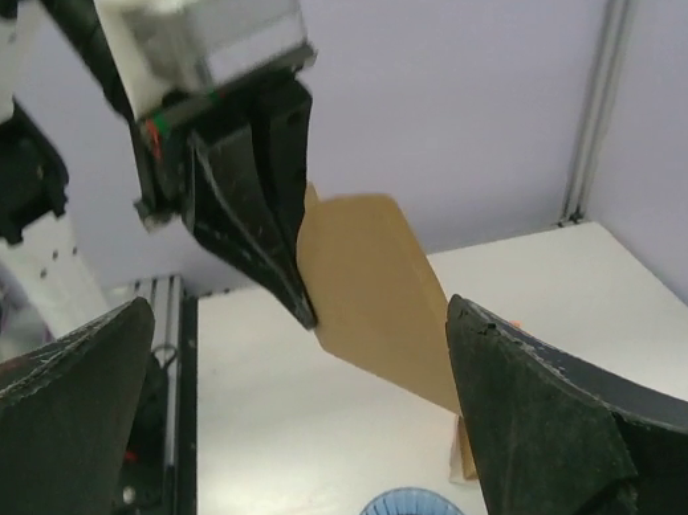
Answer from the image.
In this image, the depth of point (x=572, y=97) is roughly 86 cm.
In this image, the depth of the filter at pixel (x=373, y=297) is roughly 21 cm.
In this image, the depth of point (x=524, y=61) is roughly 80 cm.
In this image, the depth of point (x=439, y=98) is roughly 80 cm.
